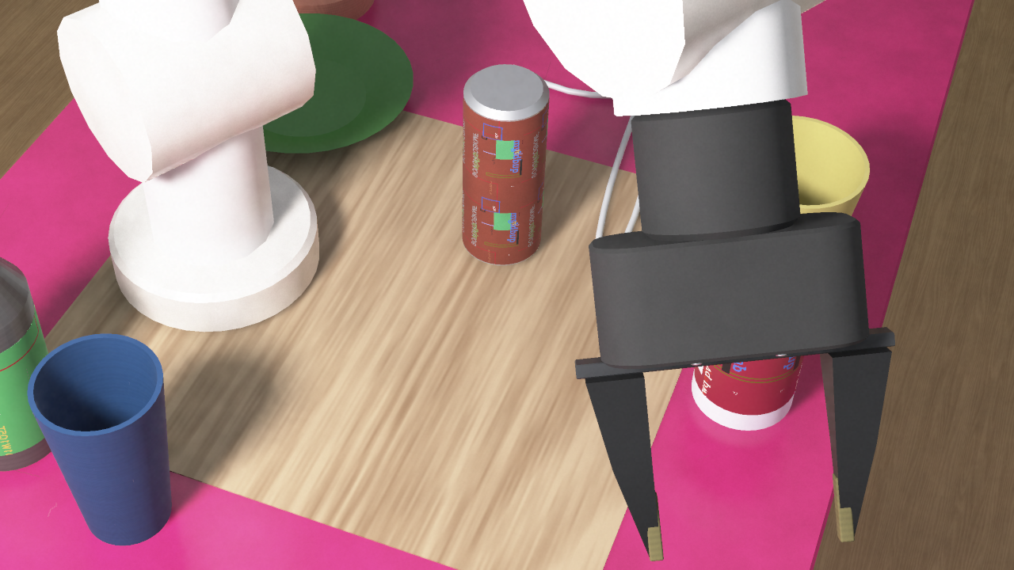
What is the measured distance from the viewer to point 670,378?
0.96 metres

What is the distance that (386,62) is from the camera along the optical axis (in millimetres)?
1144

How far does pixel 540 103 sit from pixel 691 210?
346 millimetres

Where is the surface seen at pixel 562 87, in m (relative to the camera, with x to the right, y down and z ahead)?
(0.042, -0.147, 1.145)

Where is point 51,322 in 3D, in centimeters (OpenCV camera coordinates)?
(-29.1, 2.4, 97.8)

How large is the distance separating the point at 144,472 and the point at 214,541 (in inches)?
2.84

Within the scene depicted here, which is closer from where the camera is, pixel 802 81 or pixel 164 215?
pixel 802 81

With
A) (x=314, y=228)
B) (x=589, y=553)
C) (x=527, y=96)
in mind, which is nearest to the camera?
(x=589, y=553)

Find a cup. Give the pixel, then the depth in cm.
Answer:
(115, 457), 79.5 cm

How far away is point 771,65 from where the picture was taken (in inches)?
23.23

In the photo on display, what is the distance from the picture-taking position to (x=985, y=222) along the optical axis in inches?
88.80

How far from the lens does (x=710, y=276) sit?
1.984 feet

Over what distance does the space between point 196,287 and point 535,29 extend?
0.39m

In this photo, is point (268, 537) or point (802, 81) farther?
point (268, 537)

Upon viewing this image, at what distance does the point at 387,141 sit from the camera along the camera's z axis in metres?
1.10

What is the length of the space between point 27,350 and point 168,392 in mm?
114

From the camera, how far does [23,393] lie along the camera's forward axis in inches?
33.89

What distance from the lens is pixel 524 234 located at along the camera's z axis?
3.287ft
